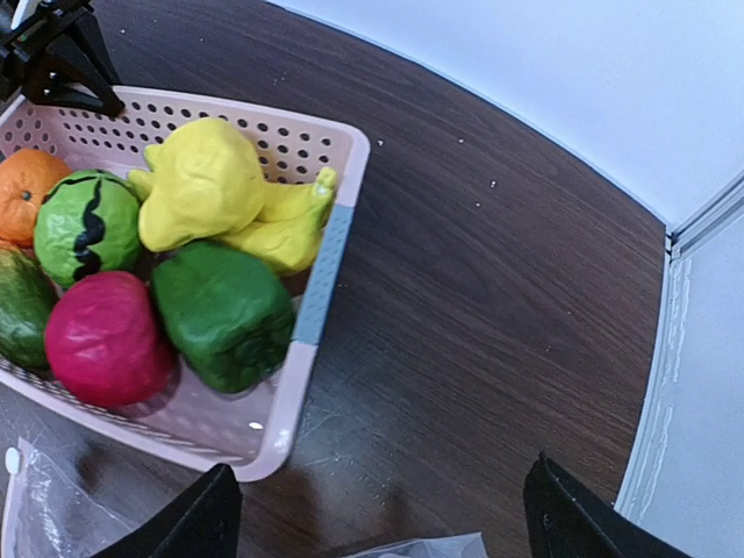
Horizontally in the photo, is the path from the green pepper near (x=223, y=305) to the red-pink fruit near (x=109, y=351) to the right or to the left?
left

If the gripper moves 2.9 cm straight forward, do its fingertips undershoot the position level with the red-pink fruit near (x=109, y=351)? Yes or no?
yes

